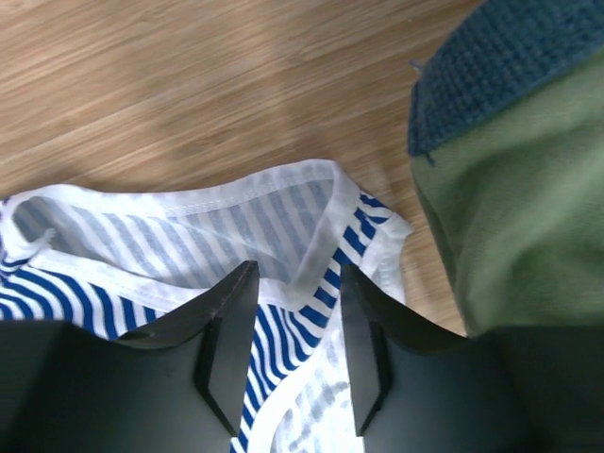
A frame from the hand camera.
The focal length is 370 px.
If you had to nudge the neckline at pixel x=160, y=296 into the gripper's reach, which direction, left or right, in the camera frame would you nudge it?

Right.

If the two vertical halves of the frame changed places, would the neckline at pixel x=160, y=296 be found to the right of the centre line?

Yes.

